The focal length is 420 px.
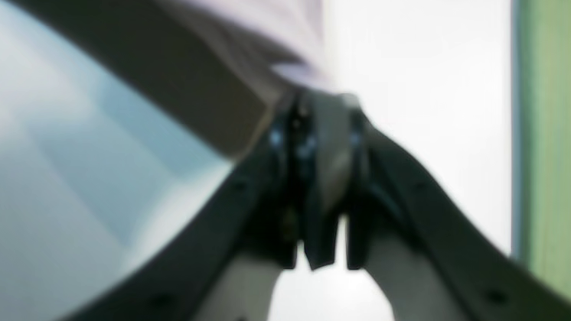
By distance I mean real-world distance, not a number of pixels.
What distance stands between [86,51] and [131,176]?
52 millimetres

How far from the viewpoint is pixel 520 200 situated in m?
0.222

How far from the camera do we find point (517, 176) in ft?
0.735

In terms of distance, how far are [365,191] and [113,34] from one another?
13.6 centimetres

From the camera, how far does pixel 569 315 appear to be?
2.07 inches

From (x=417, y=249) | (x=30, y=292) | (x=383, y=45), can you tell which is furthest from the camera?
(x=383, y=45)

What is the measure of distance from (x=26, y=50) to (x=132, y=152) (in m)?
0.053

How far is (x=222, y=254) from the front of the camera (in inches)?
2.68

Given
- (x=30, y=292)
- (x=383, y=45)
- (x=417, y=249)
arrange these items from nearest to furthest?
(x=417, y=249) < (x=30, y=292) < (x=383, y=45)

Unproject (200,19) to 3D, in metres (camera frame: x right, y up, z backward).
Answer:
(-0.033, 0.057, -0.172)

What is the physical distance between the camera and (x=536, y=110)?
0.764 ft

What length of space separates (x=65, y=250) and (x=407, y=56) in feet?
0.583

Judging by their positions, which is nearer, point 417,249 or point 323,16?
point 417,249

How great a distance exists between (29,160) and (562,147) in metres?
0.266

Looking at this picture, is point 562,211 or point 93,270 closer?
point 93,270

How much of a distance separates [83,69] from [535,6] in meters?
0.257

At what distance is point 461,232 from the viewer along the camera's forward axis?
69 mm

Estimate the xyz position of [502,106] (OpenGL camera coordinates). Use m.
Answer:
(0.126, 0.031, -0.231)

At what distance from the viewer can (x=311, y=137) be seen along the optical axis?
9.1 centimetres

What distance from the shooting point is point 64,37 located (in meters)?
0.172

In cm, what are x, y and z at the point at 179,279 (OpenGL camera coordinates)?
(-1.5, -1.7, -6.4)

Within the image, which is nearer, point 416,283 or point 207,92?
point 416,283

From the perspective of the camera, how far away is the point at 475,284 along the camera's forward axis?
59mm
